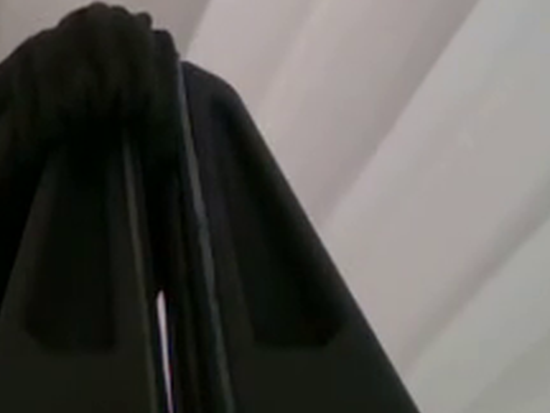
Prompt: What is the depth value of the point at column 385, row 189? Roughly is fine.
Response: 76 cm

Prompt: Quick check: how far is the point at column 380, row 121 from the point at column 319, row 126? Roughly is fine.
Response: 5 cm

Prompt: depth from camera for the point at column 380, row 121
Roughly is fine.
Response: 70 cm

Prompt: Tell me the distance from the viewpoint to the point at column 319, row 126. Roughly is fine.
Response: 70 cm

